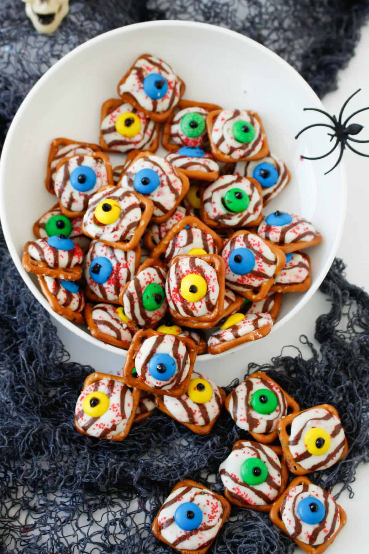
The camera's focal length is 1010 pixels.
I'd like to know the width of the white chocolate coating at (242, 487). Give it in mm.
26 millimetres

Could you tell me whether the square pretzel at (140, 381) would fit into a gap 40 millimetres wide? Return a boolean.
True

